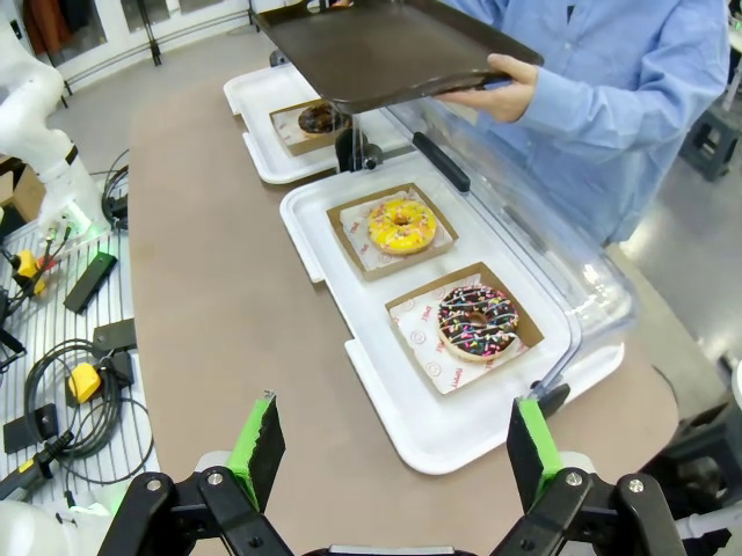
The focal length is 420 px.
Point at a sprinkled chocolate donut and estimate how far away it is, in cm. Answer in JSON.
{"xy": [478, 319], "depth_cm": 45.9}
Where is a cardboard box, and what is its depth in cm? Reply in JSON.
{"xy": [402, 261], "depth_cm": 53.3}
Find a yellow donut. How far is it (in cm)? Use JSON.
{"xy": [402, 225], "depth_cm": 55.9}
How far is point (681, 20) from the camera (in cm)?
33.7
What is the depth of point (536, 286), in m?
0.52
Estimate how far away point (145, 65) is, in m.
2.99
